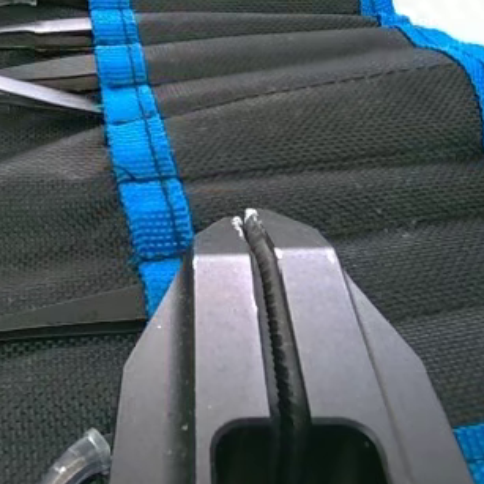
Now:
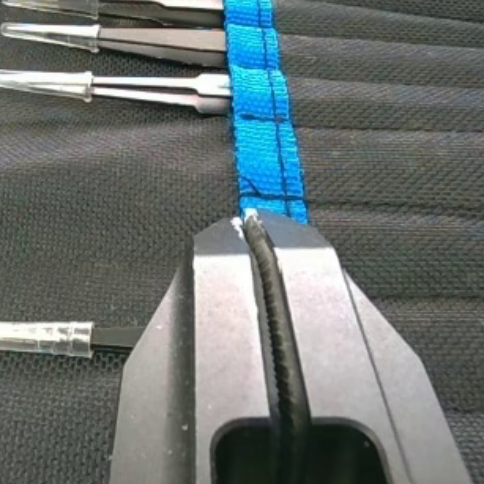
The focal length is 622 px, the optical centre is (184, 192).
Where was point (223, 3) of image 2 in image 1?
[91, 24]
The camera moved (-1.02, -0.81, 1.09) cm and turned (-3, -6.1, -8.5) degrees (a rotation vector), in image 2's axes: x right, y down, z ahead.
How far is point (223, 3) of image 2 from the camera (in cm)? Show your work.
In image 1: (91, 24)
Lens distortion: small
Without the rotation = (91, 24) rotated by (3, 6.1, 8.5) degrees = (185, -17)
Shift in x = 185 - 223 = -38 px
Pixels from centre = 185 - 184 = 1 px
Depth = (focal length · move right - pixels from centre · move ahead) / shift = (622 · (-1.02) - 1 · 1.09) / (-38) = (-634.44 - 1.09) / (-38) = -635.53 / (-38) = 16.7 cm
